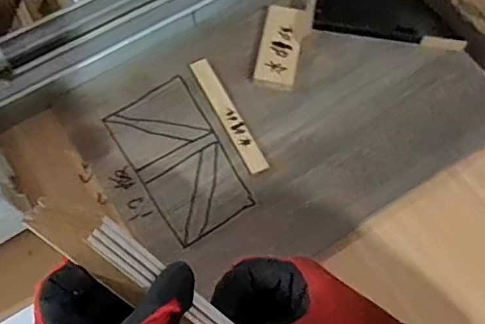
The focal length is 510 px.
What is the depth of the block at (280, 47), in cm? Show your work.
Edges: (290, 7), (271, 87)
True size ~ 11.0 cm
Size in pixels = sqrt((290 - 271)**2 + (87 - 7)**2) = 82 px
Distance from the camera = focal length * true size / size in pixels = 510 * 11.0 / 82 = 68.4 cm
